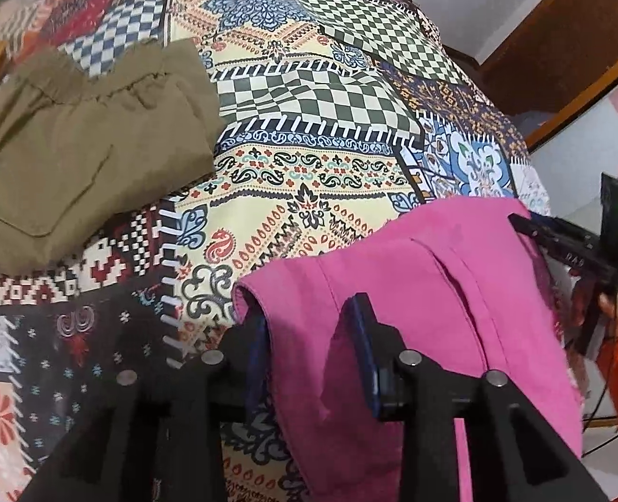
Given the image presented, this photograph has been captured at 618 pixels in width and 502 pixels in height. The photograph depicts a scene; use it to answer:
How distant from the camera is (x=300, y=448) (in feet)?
0.326

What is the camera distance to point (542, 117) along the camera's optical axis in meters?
1.210

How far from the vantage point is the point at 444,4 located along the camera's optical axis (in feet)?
3.854

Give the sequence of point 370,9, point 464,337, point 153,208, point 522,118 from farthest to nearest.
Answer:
point 522,118
point 370,9
point 153,208
point 464,337

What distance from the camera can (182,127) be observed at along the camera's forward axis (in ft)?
0.446

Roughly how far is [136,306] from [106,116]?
143 mm

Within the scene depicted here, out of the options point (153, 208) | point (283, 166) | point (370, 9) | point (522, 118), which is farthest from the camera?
point (522, 118)

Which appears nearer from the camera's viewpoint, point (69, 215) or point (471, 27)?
point (69, 215)

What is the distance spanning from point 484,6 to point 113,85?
2240mm

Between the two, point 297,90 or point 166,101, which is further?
point 297,90

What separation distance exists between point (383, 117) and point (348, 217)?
104 mm

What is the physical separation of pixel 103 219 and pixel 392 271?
15.5 cm

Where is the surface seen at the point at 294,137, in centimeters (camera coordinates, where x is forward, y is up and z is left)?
(17.7, 7.3, 1.0)

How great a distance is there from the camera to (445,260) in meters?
0.142

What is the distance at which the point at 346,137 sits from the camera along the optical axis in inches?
7.77

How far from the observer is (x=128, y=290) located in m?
0.130

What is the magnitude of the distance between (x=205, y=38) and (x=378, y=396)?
326mm

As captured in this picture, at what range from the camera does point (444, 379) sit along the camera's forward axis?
0.232 ft

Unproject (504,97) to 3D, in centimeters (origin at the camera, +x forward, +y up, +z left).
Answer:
(150.9, 106.3, -139.3)

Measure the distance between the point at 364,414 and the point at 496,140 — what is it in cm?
38.2

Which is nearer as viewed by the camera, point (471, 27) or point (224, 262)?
point (224, 262)

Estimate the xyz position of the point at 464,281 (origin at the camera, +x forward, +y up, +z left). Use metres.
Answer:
(0.137, -0.017, -0.081)

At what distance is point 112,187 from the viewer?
12.8cm
